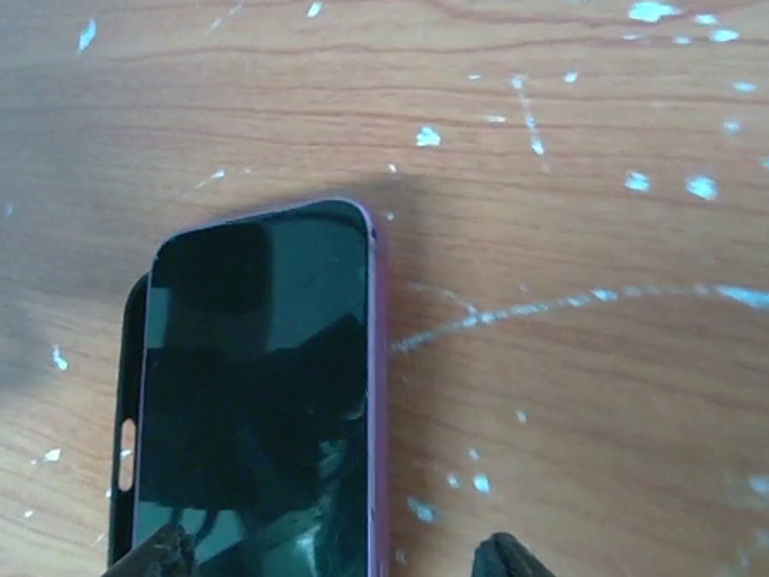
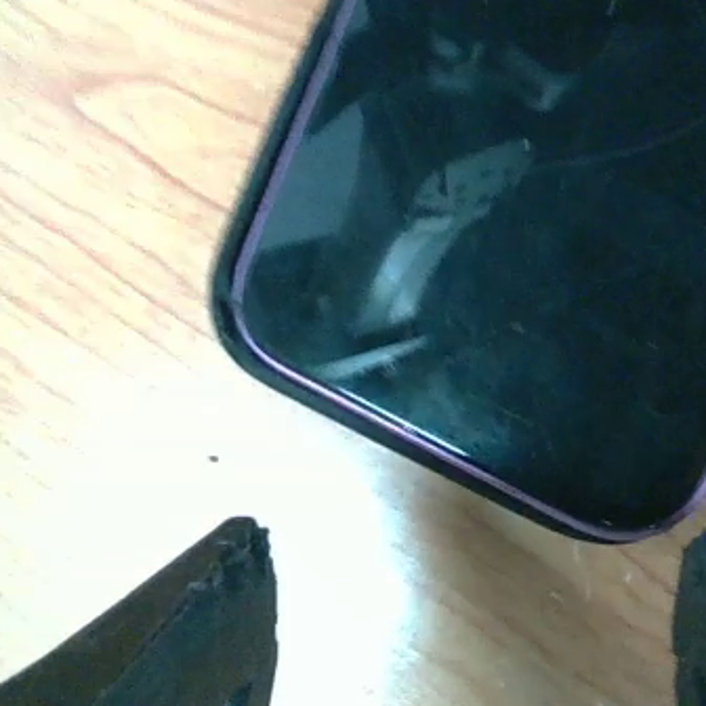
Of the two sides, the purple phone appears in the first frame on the left.
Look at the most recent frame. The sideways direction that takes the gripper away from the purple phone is left.
